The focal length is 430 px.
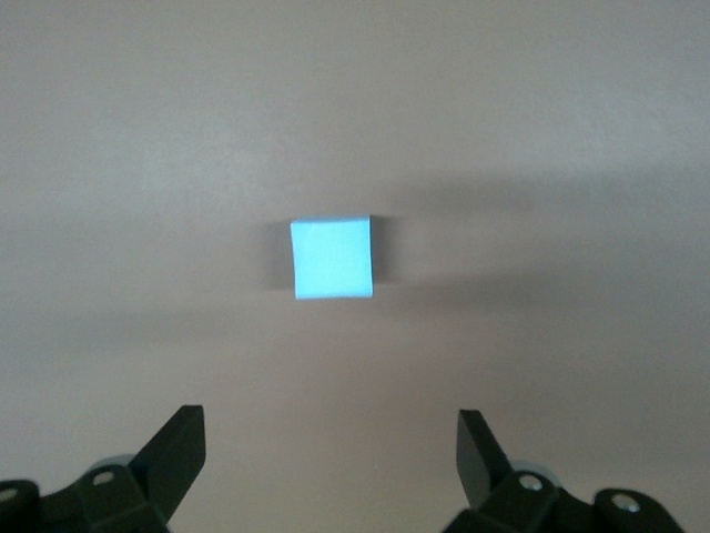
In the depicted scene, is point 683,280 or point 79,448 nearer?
point 683,280

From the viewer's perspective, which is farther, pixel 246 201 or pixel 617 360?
pixel 617 360

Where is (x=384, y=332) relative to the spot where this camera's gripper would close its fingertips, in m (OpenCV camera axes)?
(0.035, -0.005, 0.238)

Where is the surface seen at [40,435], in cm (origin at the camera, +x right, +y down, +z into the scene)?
(-31.9, 16.5, 42.8)

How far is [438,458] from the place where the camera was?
42.7 centimetres

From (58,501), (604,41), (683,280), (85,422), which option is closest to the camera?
(58,501)

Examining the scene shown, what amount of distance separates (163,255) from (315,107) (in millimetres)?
191

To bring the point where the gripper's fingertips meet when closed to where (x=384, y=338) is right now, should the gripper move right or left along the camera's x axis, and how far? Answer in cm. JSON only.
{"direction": "right", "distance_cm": 3.5}

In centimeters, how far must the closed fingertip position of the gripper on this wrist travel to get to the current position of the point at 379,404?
26.3

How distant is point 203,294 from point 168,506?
29.2cm

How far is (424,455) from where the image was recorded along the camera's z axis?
0.43 metres

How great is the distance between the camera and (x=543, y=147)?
36.9cm

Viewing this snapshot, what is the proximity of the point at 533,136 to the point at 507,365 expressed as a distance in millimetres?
210

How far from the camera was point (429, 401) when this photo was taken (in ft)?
1.36

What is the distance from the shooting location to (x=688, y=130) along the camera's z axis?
36.5 centimetres

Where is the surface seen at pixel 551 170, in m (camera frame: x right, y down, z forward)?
(0.169, -0.088, 0.373)

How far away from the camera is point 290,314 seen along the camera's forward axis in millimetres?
400

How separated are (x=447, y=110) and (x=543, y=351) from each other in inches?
9.35

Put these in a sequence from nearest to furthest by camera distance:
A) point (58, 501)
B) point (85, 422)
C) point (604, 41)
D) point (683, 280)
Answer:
point (58, 501)
point (604, 41)
point (683, 280)
point (85, 422)

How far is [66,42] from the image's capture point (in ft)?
1.17

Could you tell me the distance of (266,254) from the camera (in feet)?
1.28

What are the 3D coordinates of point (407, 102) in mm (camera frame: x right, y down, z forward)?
(42, -143, 363)

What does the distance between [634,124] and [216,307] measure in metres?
0.40

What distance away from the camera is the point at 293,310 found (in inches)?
15.74

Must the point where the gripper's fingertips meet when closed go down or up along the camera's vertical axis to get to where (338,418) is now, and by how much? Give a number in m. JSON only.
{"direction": "down", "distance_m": 0.081}

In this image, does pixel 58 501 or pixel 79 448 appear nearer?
pixel 58 501

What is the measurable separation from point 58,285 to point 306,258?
0.25 m
